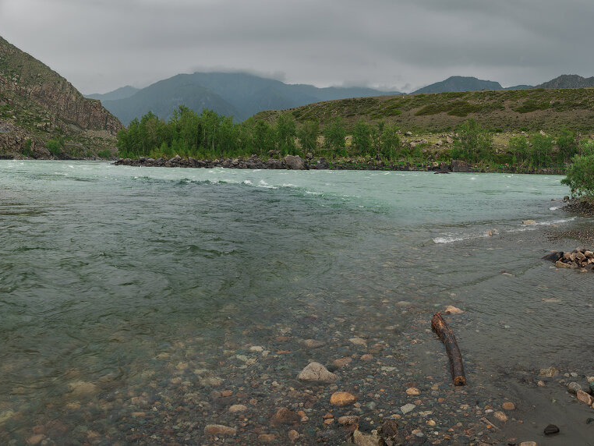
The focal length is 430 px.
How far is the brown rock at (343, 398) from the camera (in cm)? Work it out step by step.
Edges: (329, 398), (356, 398)
True span: about 36.3 cm
Apparent span = 356 - 329 = 27 px
Distance from the camera = focal length * true span / apparent span = 430 * 36.3 / 27 = 578.1 cm
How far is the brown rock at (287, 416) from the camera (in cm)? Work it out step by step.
Edges: (271, 421), (299, 417)
True span: about 35.6 cm
Apparent span = sqrt((299 - 271)^2 + (421 - 417)^2) = 28 px
Distance from the camera = focal length * true span / apparent span = 430 * 35.6 / 28 = 546.7 cm
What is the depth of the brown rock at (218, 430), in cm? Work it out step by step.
Edges: (203, 429), (235, 430)
True span: about 38.6 cm
Apparent span = sqrt((235 - 203)^2 + (430 - 429)^2) = 32 px
Distance from the camera = focal length * true span / apparent span = 430 * 38.6 / 32 = 518.7 cm
